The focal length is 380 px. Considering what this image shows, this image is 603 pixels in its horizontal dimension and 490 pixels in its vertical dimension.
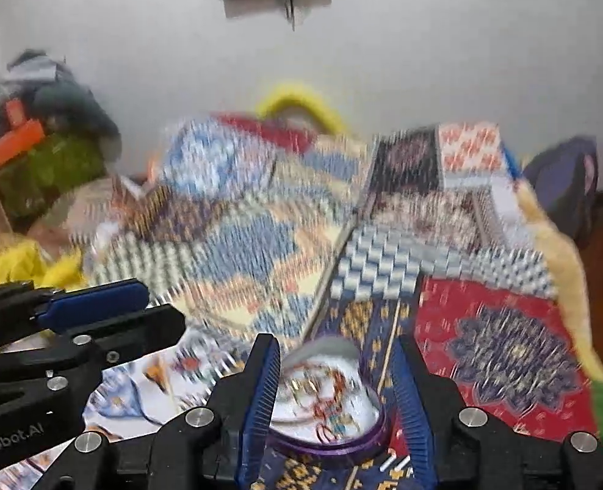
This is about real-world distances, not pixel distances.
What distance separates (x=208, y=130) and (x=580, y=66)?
1390 millimetres

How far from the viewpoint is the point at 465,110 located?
1.305 m

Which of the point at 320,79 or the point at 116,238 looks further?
the point at 320,79

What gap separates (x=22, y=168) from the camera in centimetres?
130.1

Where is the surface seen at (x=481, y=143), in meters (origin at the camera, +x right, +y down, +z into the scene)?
(0.360, -0.209, 0.682)

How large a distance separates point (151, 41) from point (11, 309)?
63.90 inches

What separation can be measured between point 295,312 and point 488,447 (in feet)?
0.999

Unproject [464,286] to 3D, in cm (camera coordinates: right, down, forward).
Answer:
(15.9, 4.1, 34.6)

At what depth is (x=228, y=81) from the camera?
4.715ft

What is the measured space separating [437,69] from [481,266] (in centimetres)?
111.5

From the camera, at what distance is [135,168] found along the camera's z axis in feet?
5.834

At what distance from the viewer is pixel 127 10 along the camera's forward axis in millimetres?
1290

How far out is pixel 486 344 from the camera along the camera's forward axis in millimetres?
275

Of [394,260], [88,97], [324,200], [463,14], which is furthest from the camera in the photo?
[88,97]

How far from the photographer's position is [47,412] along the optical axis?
0.267 feet

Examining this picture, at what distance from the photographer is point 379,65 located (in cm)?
128.5

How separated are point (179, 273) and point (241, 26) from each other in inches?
48.09

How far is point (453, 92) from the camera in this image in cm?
127.5

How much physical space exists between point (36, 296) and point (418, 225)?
524 millimetres

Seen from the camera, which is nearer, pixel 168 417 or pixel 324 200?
pixel 168 417

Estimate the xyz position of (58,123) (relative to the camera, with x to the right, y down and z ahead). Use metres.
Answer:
(-1.112, -0.551, 1.396)

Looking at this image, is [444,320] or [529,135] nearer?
[444,320]

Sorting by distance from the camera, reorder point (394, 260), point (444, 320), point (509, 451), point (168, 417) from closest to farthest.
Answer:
point (509, 451)
point (168, 417)
point (444, 320)
point (394, 260)
